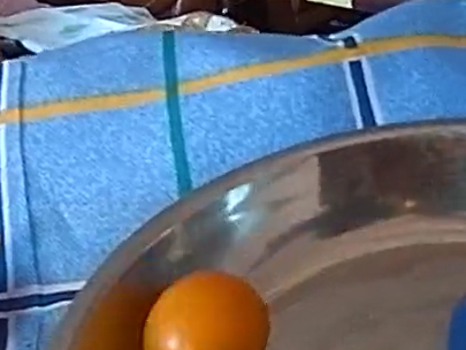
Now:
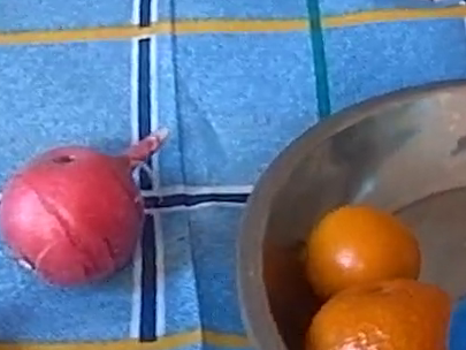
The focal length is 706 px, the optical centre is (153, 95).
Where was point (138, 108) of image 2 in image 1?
out of view
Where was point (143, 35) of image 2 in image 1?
out of view
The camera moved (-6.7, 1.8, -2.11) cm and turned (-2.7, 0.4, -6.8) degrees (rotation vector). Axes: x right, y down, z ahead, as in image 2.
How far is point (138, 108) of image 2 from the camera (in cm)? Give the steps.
Same point in image 1: out of view, so can't triangulate
Estimated depth ≈ 30.6 cm
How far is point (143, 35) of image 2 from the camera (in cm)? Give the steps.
Same point in image 1: out of view, so can't triangulate
Estimated depth ≈ 32.1 cm
